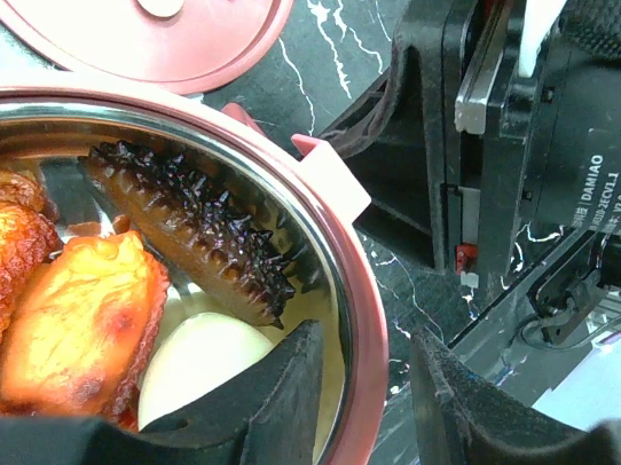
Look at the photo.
(1) With y measured upward from the image's bottom edge, is the y of the maroon disc lid greater than the y of the white egg at (213, 346)?
Solution: Yes.
(2) Which would a tape measure from the camera show a smaller reading for, the white egg at (213, 346) or the maroon disc lid?
Solution: The white egg.
(3) If a curtain were drawn across the photo starting from the right edge, would the maroon disc lid be hidden before the centre is?
Solution: No.
